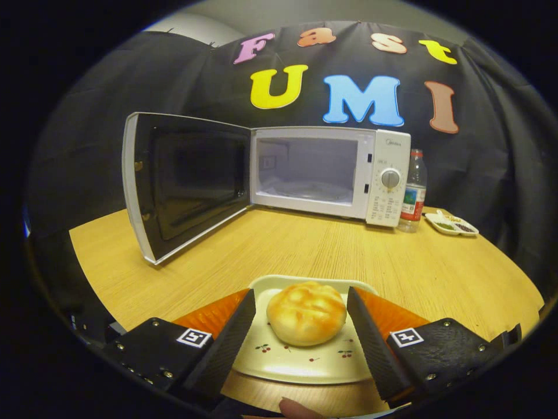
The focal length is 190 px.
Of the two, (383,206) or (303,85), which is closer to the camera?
(383,206)

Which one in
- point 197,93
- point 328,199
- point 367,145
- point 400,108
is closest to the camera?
point 367,145

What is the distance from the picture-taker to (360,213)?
38.4cm

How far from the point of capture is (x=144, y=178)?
20.0cm

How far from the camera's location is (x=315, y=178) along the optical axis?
542mm

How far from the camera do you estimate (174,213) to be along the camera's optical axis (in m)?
0.272

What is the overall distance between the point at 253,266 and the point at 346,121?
68.0cm

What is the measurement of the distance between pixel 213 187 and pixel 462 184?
2.793 feet

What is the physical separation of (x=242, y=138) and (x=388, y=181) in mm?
332

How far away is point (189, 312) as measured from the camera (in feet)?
0.513

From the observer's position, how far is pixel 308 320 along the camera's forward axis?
0.368 feet

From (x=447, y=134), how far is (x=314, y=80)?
0.618m

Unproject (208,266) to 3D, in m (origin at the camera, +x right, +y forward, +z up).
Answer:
(-0.103, 0.250, -0.091)

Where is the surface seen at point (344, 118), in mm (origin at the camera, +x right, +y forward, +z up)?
(241, 633, 412)

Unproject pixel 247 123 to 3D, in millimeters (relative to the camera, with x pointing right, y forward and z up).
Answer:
(-157, 805, 460)

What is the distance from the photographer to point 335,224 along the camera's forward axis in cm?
40.3

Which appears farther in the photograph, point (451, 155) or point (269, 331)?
point (451, 155)

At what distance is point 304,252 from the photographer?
0.285 m

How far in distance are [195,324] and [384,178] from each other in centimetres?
37.4

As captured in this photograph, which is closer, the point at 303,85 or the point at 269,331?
the point at 269,331

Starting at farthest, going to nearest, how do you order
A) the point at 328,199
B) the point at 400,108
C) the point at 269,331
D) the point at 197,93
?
the point at 197,93
the point at 400,108
the point at 328,199
the point at 269,331

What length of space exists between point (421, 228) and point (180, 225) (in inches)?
19.85

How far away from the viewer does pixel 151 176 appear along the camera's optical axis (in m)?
0.212
